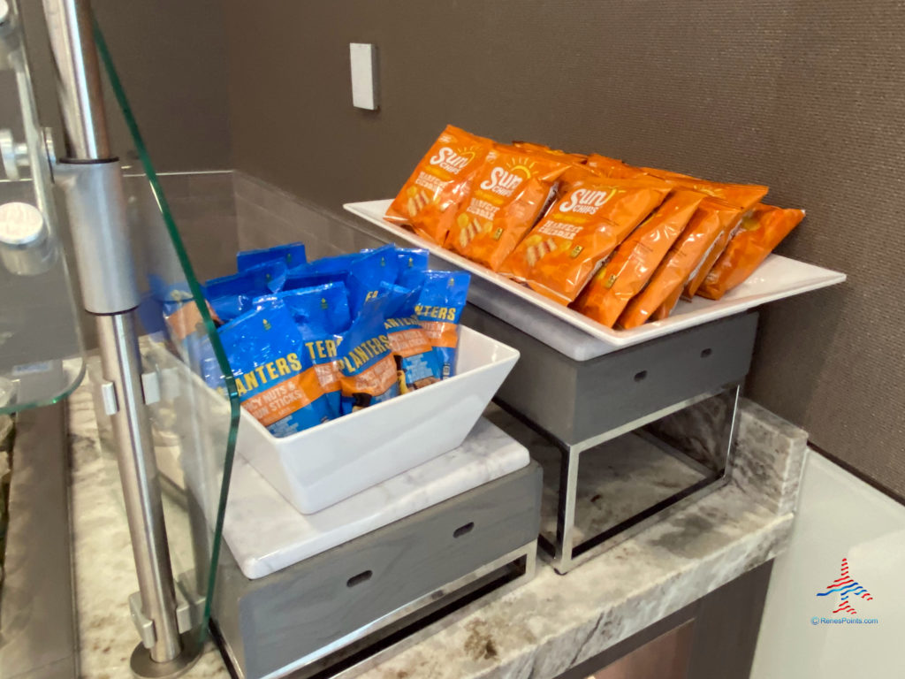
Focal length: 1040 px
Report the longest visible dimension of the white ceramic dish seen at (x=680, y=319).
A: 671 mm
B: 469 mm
B
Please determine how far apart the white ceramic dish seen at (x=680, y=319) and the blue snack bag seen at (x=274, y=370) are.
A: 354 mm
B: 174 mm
A
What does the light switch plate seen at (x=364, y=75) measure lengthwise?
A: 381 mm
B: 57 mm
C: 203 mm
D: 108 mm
D
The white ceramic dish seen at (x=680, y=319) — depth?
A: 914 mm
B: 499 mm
A
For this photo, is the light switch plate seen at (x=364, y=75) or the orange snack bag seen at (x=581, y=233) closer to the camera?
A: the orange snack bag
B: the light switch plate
A
